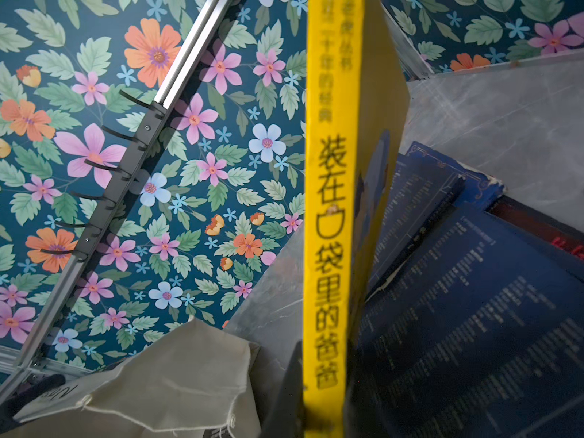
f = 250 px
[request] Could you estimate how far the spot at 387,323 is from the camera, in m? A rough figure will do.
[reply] 0.20m
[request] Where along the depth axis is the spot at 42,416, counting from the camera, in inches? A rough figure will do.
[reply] 10in
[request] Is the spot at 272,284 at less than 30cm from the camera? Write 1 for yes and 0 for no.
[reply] 0
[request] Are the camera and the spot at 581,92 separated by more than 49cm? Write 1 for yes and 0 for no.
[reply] 0
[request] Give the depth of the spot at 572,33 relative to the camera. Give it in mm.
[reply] 253mm
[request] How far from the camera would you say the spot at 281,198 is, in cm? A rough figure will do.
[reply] 64cm
